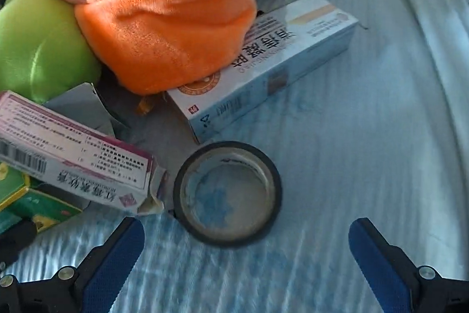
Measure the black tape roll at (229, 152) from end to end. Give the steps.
Actual size ≈ 5.5 cm
Edges: (173, 194), (282, 194)
Size in pixels = 282 - 173 = 109 px
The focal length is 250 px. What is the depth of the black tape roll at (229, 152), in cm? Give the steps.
Depth = focal length · actual size / size in pixels = 250 · 5.5 / 109 = 12.6 cm
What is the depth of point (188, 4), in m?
0.105
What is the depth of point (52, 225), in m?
0.122
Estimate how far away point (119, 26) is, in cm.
10.2
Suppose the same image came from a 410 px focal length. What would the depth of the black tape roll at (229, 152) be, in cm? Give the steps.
Depth = focal length · actual size / size in pixels = 410 · 5.5 / 109 = 20.7 cm
